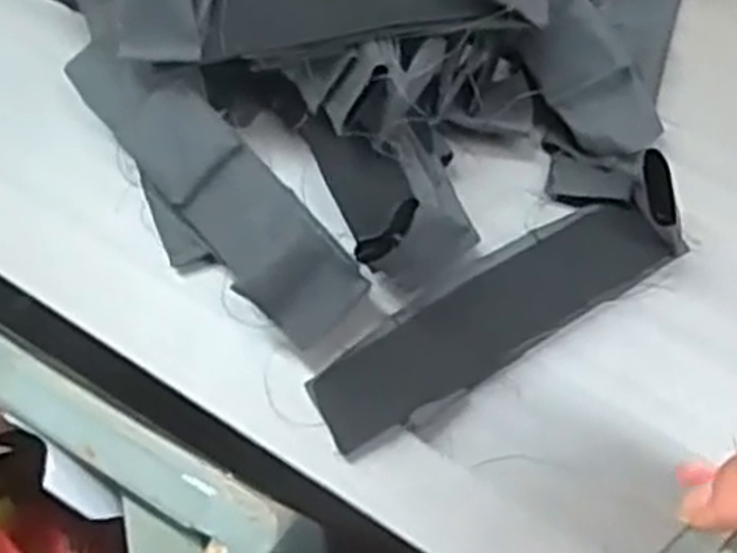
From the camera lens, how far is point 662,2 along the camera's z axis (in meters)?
0.537

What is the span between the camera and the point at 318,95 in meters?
0.488

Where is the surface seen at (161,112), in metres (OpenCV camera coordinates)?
(-0.103, -0.082, 0.507)

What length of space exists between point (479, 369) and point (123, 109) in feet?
0.731

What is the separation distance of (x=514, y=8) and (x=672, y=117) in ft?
0.440

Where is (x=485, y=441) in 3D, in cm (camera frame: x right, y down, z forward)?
(5.5, 7.6, 48.2)

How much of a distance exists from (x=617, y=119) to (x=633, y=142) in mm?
14

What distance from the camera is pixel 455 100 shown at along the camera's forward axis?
50.8 centimetres

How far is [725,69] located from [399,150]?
19.1cm

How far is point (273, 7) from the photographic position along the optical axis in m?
0.475

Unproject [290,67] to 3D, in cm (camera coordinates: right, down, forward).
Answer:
(-3.7, -10.2, 48.7)

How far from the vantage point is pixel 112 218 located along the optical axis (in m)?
0.536

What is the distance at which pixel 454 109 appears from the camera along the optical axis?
1.663 feet

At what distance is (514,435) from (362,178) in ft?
0.467

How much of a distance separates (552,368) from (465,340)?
4.5 centimetres

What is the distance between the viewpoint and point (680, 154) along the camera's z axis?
514mm

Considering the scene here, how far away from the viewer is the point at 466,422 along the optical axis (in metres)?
0.486

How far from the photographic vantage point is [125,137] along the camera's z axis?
0.523 metres
